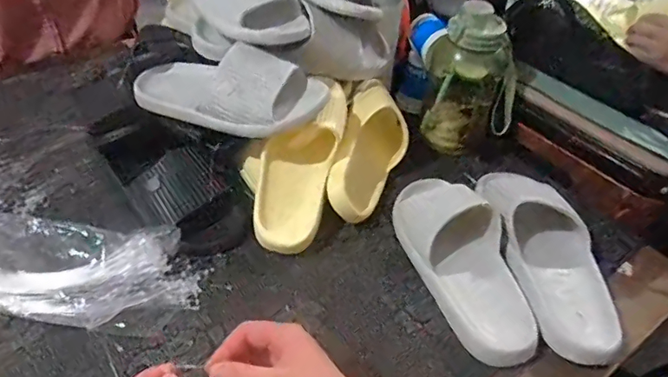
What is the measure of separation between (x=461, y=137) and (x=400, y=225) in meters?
0.21

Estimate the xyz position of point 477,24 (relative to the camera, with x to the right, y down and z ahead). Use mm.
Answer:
(194, -222, 664)

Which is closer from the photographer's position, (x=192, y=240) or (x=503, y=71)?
(x=192, y=240)

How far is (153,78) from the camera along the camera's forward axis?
67.7 centimetres

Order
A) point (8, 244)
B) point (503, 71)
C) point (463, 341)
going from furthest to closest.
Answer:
point (503, 71)
point (8, 244)
point (463, 341)

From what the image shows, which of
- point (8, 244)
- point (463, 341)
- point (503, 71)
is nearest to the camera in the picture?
point (463, 341)

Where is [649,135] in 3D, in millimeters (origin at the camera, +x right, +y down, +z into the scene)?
(415, -69, 645)

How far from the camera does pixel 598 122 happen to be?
2.187ft

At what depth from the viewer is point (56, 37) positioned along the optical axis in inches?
37.09

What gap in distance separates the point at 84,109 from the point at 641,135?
83.2 centimetres

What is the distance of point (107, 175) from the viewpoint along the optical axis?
68.3 centimetres

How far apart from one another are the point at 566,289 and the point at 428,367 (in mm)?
190

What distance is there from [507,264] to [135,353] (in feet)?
1.39

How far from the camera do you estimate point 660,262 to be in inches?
24.53

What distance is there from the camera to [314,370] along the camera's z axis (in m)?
0.41

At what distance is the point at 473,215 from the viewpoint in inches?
23.16

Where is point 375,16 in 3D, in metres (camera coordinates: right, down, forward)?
(0.056, -0.234, 0.670)

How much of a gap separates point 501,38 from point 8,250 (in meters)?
0.69

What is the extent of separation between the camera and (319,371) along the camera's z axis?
0.41 meters

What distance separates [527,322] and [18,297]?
1.815 ft

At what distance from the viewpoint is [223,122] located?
612mm

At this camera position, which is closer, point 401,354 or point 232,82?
point 401,354

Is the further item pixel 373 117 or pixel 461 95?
pixel 461 95
